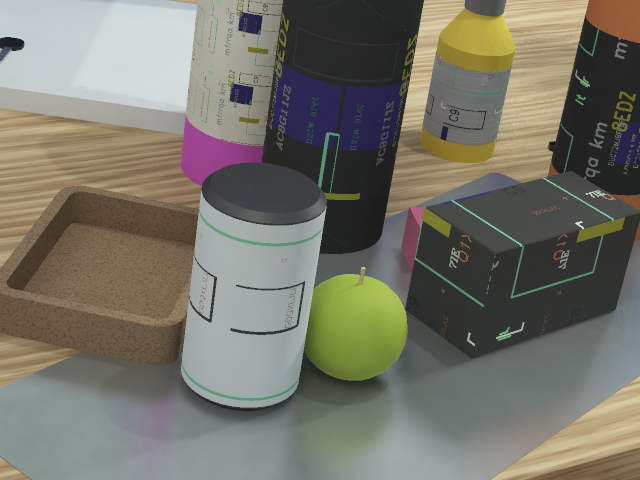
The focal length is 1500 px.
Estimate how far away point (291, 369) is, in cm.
81.6
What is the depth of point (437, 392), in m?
0.860
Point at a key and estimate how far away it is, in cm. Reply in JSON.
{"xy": [9, 46], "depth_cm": 117.2}
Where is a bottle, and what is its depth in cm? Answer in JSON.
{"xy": [469, 84], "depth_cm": 111.7}
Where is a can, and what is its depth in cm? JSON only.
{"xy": [252, 284], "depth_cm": 77.5}
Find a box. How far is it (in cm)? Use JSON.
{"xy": [520, 261], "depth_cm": 88.2}
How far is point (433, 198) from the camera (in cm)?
108.3
